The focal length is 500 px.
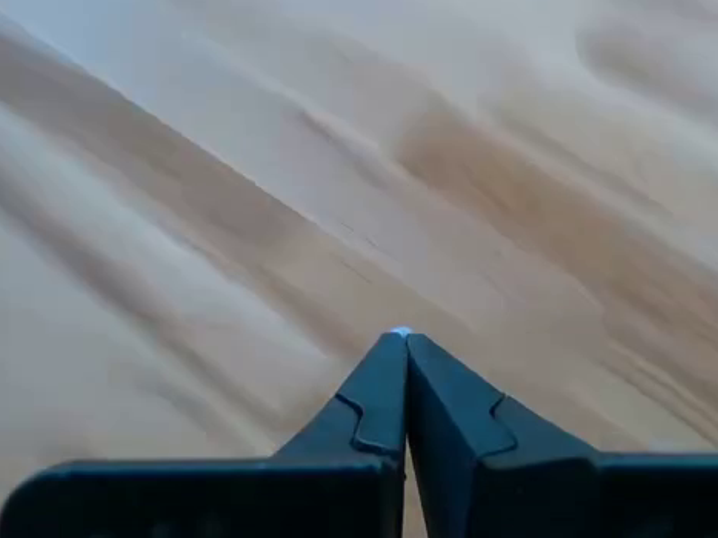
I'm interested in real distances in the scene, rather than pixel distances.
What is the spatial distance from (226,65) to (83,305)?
13.0 centimetres

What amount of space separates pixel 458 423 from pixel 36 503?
49 millimetres

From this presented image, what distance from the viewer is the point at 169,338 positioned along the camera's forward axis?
0.219 metres

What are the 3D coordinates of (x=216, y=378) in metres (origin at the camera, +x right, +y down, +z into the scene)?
(-0.061, 0.047, 0.214)

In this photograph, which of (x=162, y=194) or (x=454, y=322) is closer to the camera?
(x=454, y=322)

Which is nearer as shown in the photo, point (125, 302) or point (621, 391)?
point (621, 391)

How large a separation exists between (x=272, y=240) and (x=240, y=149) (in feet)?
0.153

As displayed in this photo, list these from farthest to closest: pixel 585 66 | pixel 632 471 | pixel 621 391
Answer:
pixel 585 66, pixel 621 391, pixel 632 471

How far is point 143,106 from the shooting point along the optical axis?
0.790ft

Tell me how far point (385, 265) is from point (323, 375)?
0.176ft

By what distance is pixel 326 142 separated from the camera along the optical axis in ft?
0.748

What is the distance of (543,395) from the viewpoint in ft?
0.656

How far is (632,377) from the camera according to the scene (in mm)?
198

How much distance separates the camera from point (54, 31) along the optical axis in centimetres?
25.4

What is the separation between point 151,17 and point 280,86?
0.079 m

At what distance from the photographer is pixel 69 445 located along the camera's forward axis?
21.5cm

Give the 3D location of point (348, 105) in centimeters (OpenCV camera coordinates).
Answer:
(-0.5, -7.6, 23.0)

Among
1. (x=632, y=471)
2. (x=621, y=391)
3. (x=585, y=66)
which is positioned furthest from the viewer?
(x=585, y=66)

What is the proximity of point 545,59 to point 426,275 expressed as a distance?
0.114 metres

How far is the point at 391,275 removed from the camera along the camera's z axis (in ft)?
0.703

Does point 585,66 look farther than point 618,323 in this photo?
Yes

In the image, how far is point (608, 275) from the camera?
0.206 m

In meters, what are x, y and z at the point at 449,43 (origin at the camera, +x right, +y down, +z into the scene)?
(0.042, -0.105, 0.231)
